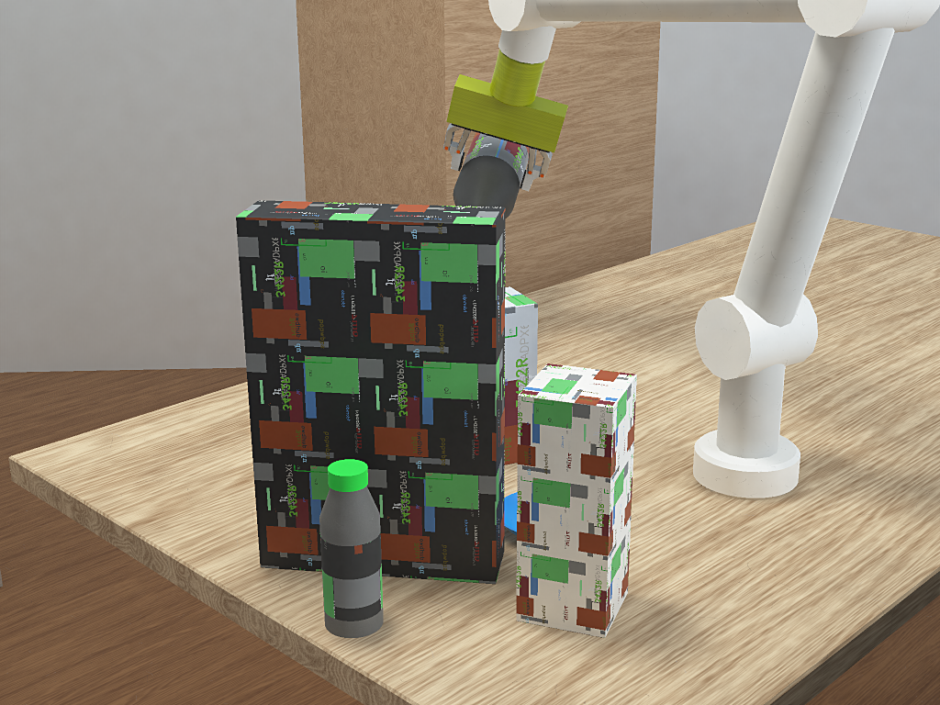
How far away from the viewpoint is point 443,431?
3.313 feet

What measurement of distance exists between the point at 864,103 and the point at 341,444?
511 mm

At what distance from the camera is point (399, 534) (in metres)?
1.047

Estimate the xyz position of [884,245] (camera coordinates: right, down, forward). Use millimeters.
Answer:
(680, -175, 2072)

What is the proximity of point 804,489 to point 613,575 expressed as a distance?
1.059 ft

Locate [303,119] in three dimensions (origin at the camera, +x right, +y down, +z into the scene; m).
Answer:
(-0.317, -0.443, 2.404)

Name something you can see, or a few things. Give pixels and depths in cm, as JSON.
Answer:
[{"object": "bottle", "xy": [351, 553], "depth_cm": 94.9}]

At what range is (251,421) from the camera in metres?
1.032

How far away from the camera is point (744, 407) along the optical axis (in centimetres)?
118.4

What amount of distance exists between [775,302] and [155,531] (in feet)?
1.954

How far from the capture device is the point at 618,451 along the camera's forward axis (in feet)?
3.082

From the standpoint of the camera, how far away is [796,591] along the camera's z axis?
103.6cm

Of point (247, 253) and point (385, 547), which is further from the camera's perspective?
point (385, 547)

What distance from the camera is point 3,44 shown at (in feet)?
12.060

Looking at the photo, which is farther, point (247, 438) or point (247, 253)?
point (247, 438)

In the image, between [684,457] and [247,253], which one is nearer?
[247,253]

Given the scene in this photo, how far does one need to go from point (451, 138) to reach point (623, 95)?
3.366ft

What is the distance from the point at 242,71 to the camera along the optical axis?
12.236 ft
